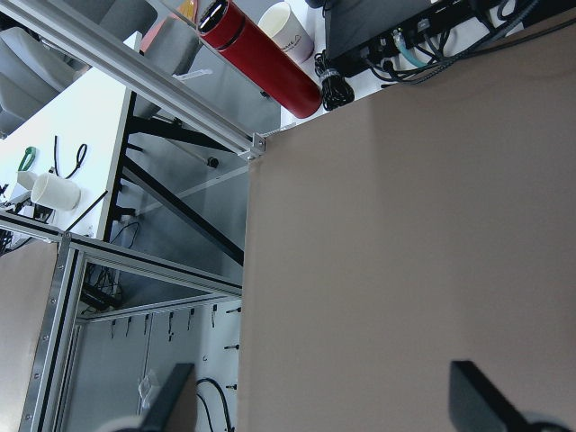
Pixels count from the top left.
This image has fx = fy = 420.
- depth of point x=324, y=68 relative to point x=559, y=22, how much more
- about 25.6 cm
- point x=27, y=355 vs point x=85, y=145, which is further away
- point x=85, y=145
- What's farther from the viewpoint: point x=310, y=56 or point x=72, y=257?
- point x=72, y=257
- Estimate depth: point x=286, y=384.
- about 51.8 cm
